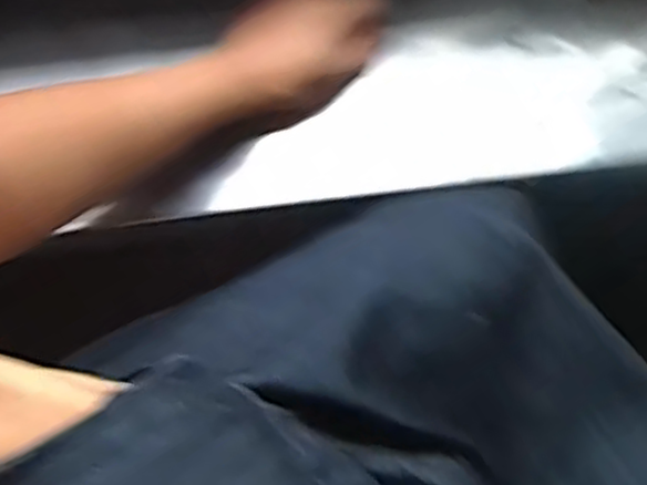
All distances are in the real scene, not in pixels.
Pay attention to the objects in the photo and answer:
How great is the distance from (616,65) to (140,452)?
435 mm

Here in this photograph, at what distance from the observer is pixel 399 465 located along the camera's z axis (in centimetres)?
51.1

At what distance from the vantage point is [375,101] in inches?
23.34

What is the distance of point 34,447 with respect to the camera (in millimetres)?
270

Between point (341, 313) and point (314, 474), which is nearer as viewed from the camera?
point (314, 474)

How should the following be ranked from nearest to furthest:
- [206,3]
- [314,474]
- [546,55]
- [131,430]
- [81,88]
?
1. [131,430]
2. [314,474]
3. [81,88]
4. [546,55]
5. [206,3]

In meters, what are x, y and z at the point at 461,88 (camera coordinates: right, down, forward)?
(0.104, -0.117, 0.581)

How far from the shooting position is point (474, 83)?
57.9 centimetres

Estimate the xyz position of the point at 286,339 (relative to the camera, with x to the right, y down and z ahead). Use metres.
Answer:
(-0.021, 0.057, 0.502)

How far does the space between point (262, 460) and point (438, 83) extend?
0.341 metres

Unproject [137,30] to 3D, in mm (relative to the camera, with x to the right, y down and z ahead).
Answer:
(-146, -169, 625)

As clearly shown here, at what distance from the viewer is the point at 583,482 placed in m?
0.538

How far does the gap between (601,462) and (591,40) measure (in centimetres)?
29.9

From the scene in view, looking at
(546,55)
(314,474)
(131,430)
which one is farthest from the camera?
(546,55)

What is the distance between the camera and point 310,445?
1.446 feet

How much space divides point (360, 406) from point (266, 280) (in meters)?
0.110

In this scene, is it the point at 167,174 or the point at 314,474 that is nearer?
the point at 314,474

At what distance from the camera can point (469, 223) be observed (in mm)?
534

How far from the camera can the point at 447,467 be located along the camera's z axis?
523 millimetres

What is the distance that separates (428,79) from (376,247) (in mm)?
148

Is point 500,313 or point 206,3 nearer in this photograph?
point 500,313

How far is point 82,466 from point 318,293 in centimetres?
24.9

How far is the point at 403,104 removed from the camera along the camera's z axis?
59.1 cm
